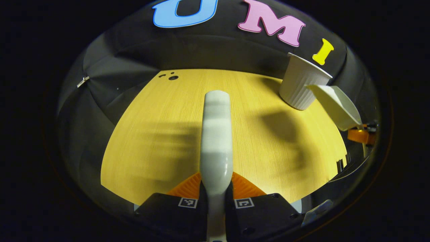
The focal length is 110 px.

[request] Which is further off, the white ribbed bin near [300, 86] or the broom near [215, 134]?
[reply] The white ribbed bin.
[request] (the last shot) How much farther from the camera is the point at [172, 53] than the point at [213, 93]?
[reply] 30.6 cm.
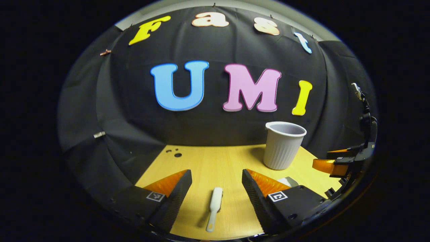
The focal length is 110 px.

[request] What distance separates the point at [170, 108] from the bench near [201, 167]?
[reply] 43.1 cm.
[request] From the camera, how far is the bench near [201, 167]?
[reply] 55.6 cm.
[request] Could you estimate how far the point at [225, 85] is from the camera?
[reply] 55.2 cm.
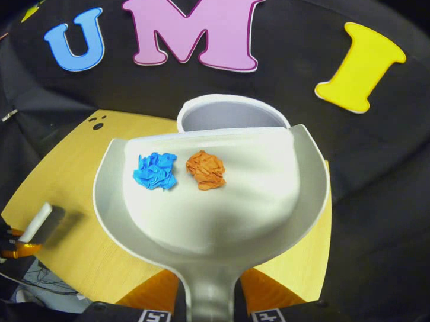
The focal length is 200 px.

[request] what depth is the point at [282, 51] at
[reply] 23.5 cm.
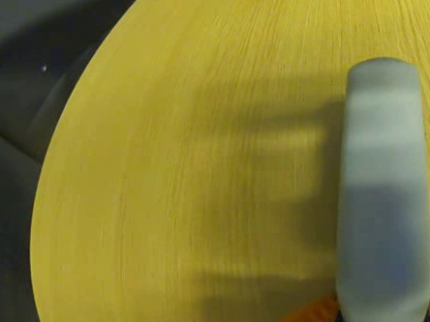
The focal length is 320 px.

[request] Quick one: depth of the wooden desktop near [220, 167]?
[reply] 21.2 cm.
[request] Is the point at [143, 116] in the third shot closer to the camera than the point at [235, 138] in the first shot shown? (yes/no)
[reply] No.
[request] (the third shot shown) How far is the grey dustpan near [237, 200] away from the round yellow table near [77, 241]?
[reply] 33.6 cm.
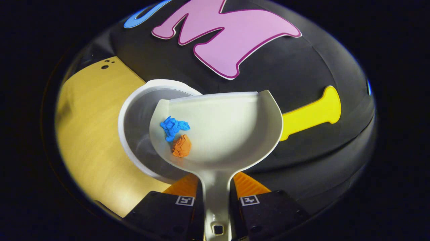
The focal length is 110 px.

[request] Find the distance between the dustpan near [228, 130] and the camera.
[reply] 15.7 cm.
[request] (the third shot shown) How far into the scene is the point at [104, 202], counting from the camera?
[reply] 13.2 cm.
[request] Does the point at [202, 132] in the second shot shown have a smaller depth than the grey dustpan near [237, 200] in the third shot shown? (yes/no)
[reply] No.
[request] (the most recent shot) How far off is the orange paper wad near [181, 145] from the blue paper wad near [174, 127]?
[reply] 3.5 cm.
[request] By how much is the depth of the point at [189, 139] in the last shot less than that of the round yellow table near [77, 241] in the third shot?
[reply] 10.8 cm.
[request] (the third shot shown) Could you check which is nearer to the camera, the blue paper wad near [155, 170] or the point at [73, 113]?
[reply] The blue paper wad near [155, 170].
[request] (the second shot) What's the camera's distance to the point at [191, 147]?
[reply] 80.0 cm.
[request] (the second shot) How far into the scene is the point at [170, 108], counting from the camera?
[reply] 59.1 cm.
